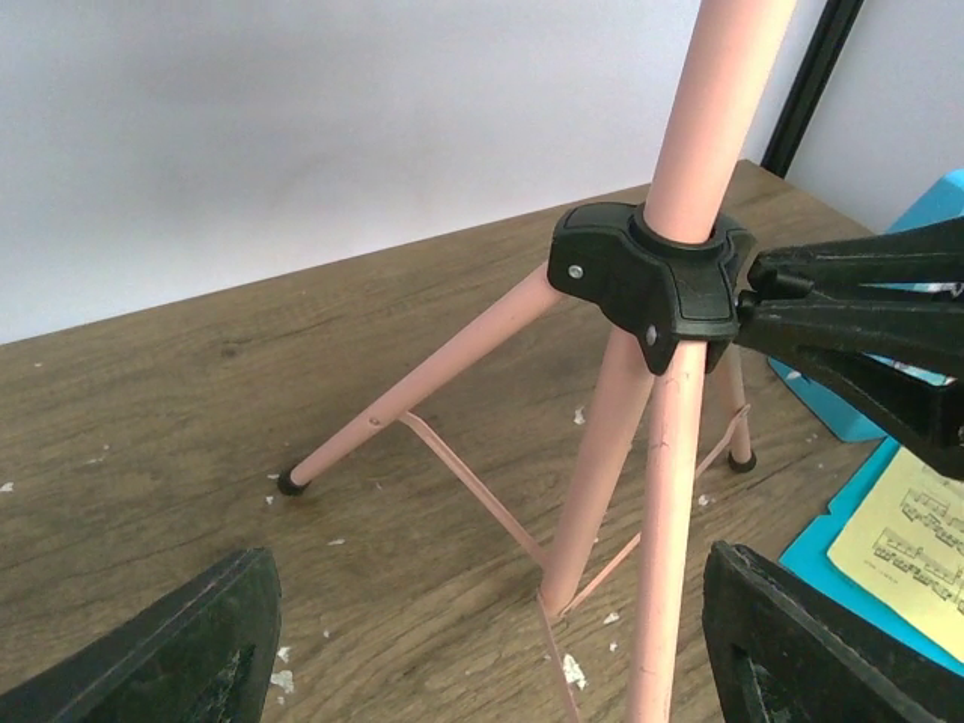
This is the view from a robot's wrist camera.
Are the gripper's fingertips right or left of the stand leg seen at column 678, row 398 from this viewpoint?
left

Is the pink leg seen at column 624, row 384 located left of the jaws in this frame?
No

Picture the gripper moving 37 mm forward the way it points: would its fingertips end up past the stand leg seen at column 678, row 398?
No

